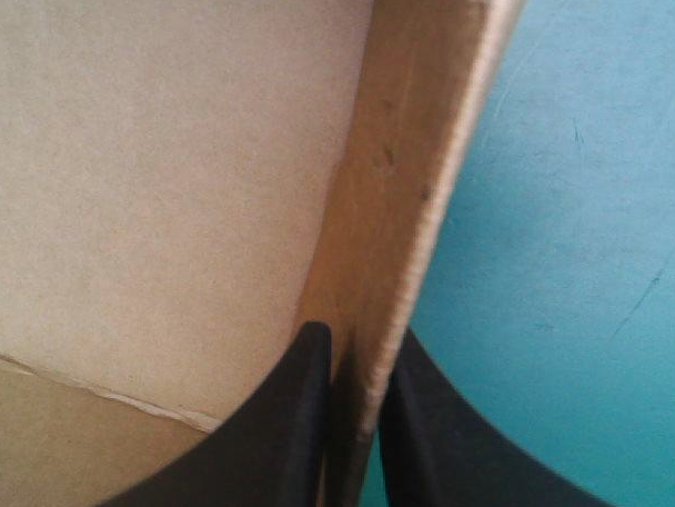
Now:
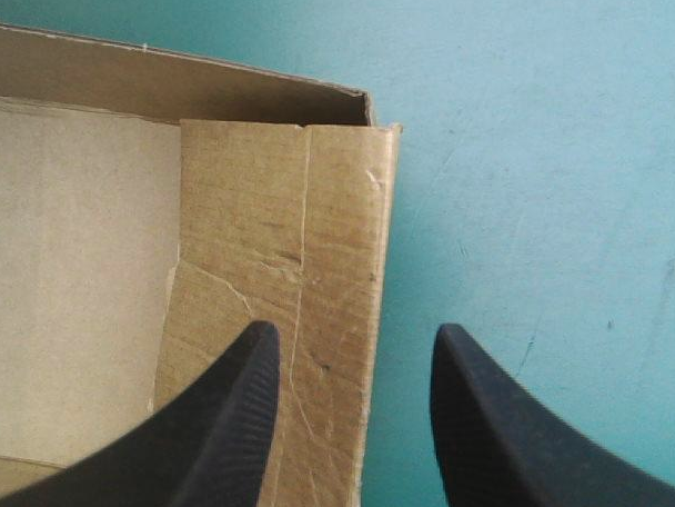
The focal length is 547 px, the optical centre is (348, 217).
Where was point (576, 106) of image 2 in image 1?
out of view
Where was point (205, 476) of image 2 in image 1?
on the gripper
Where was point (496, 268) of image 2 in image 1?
[626, 167]
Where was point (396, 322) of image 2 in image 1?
[463, 232]
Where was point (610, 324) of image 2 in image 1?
out of view
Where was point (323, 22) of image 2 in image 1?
out of view
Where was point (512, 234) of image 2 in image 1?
[661, 117]
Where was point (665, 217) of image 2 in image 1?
out of view
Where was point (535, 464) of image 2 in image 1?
on the gripper
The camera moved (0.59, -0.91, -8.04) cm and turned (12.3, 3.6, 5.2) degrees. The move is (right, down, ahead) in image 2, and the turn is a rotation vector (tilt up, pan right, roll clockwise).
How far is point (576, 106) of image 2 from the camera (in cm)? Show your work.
Same point in image 1: out of view, so can't triangulate
Estimated depth ≈ 25.6 cm
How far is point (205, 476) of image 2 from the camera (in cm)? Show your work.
Same point in image 1: it moves with the camera, so can't triangulate
Estimated depth ≈ 6.7 cm
